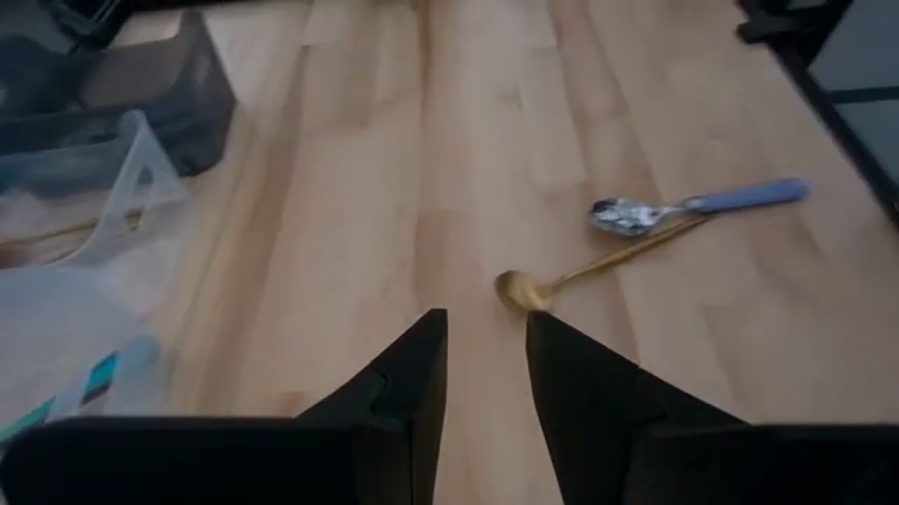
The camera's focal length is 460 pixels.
The photo places the silver spoon at (622, 216) at a depth of 32.0 centimeters.
In the photo, the silver spoon at (622, 216) is found to the right of the gripper.
To line up with the gold spoon at (526, 295), the gripper must shift right.
